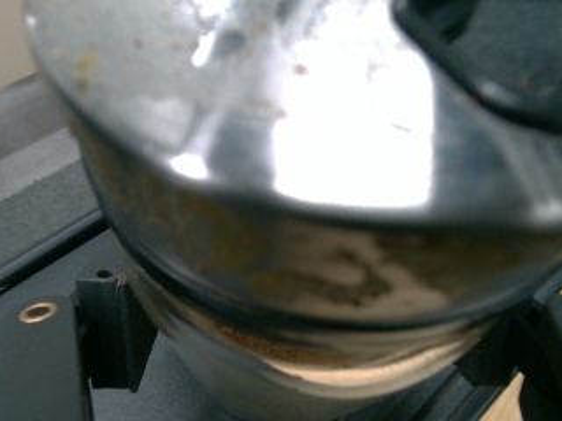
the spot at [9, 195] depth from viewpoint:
128.8 centimetres
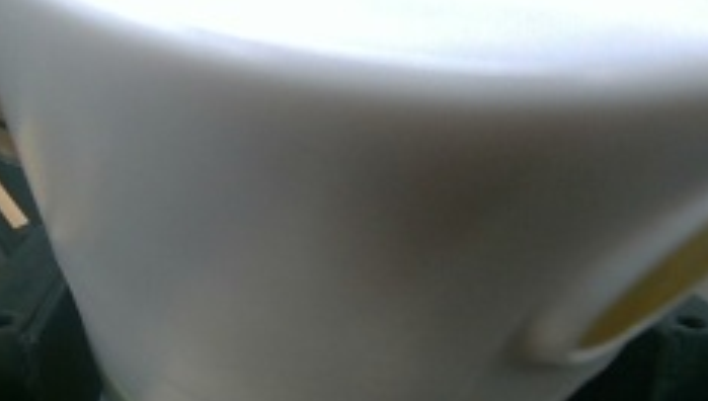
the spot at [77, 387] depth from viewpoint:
7.8 centimetres
